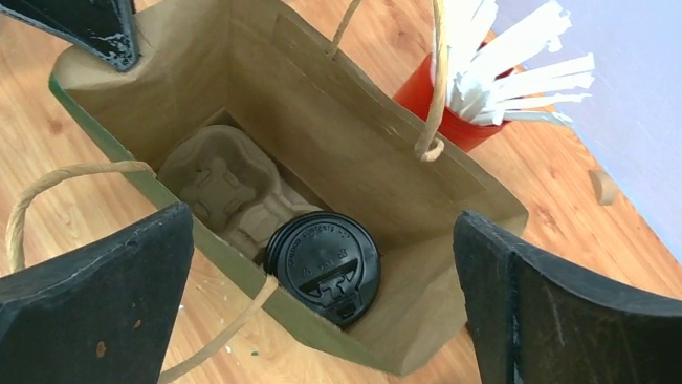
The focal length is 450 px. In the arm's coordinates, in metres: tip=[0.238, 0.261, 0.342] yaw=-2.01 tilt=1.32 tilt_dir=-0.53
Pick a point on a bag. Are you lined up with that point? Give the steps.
Bag: pixel (241, 68)
Where the gripper would land if lowered vertically: (225, 311)
Offset right in the image ≈ -0.018 m, after correcting for the viewing angle (in raw pixels, the point is right of the landing spot)
Offset up in the image ≈ 0.179 m
Image right, in the arm's axes = (cos(yaw), sin(yaw)) = (cos(-2.01), sin(-2.01)) = (-0.425, -0.905)
Image up, in the arm's axes = (-sin(yaw), cos(yaw)) = (0.905, -0.425)
Move = offset right × image right + offset up × image up = -0.018 × (-0.425, -0.905) + 0.179 × (0.905, -0.425) = (0.170, -0.060) m
Target = tip + move = (0.238, 0.261) + (0.170, -0.060) = (0.408, 0.201) m
Length of the move = √(0.170² + (-0.060)²) = 0.180 m
Lined up (within 0.02 m)? 0.180 ≥ 0.02, so no
